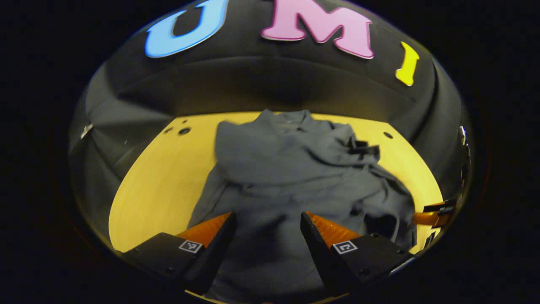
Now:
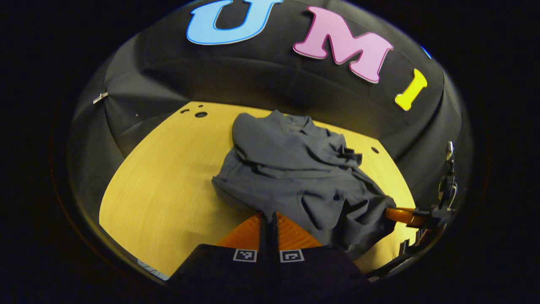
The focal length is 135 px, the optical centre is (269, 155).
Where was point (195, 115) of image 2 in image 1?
[179, 132]
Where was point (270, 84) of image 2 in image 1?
[250, 81]
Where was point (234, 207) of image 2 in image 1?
hidden
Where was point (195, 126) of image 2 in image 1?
[178, 144]
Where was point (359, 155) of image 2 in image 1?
[376, 147]
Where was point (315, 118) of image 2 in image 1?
[313, 110]
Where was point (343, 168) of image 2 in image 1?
[358, 167]
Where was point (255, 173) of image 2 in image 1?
[244, 196]
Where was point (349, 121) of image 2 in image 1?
[353, 107]
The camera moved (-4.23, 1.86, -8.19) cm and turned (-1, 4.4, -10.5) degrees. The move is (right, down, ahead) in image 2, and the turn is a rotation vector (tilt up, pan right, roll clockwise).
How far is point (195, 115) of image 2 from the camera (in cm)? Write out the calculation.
Match in image 1: (179, 132)
Lens distortion: too large to triangulate
Depth by eye: about 48.4 cm
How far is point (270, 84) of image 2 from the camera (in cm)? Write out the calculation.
Match in image 1: (250, 81)
Lens distortion: too large to triangulate
Depth by eye: about 45.0 cm
